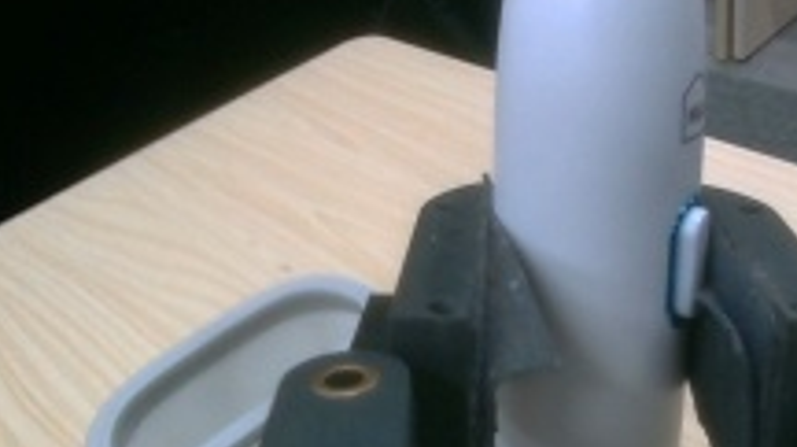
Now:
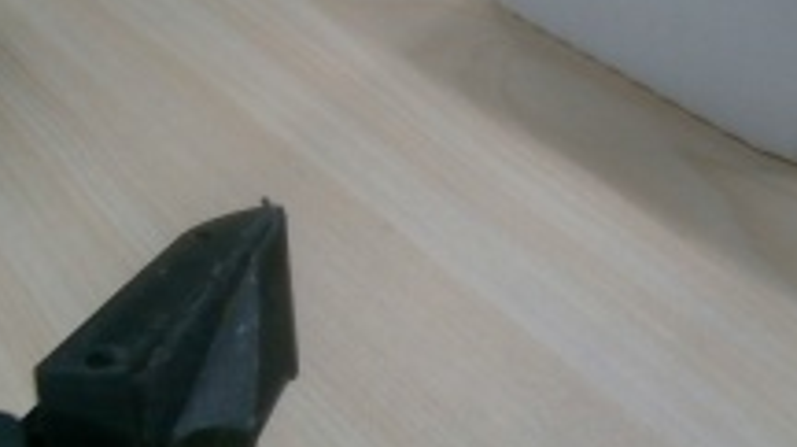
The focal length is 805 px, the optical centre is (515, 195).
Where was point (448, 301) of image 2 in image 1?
out of view
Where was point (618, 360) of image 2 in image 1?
out of view
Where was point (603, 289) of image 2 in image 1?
out of view
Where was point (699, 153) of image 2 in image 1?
out of view
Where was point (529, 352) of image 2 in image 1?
out of view
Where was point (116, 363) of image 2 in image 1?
on the gripper
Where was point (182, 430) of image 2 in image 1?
on the gripper
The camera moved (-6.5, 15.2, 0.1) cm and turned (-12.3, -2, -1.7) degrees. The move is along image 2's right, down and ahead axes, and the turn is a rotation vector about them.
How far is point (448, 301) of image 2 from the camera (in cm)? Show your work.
Same point in image 1: out of view, so can't triangulate
Depth by eye ≈ 20.0 cm
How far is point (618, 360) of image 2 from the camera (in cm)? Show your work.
Same point in image 1: out of view, so can't triangulate
Depth by eye ≈ 18.3 cm
